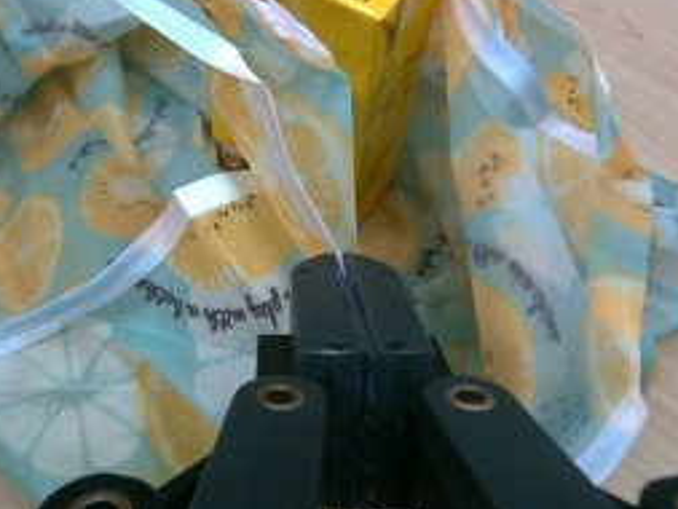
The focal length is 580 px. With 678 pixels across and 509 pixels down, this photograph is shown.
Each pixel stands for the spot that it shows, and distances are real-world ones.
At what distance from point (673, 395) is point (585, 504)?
187 mm

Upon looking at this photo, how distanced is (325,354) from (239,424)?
0.059 feet

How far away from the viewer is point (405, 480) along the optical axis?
0.081m

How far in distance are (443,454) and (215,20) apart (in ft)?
0.411

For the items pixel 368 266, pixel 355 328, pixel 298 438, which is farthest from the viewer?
pixel 368 266

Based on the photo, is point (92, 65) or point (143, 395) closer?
point (143, 395)

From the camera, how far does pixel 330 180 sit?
0.458 feet

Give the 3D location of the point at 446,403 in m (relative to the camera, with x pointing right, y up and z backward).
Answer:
(0.013, -0.018, -0.070)

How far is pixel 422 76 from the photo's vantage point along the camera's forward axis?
208 mm

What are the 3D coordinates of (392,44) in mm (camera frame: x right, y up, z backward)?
(15, 59, -165)

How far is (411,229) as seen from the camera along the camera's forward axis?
23.9cm

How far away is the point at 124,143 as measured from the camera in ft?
0.731

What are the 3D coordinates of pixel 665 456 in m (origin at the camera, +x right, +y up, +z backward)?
(0.108, -0.068, -0.202)

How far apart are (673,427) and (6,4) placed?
0.294 meters

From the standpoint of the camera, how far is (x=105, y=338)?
0.193 meters

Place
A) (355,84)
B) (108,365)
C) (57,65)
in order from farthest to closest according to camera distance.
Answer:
(57,65), (108,365), (355,84)

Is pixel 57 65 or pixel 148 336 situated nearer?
pixel 148 336

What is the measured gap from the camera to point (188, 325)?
18.9 cm

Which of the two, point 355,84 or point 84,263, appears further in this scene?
point 84,263

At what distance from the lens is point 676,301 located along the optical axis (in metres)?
0.215

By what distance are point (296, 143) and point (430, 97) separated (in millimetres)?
91

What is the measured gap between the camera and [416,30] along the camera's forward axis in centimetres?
17.8

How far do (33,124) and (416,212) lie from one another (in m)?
0.163
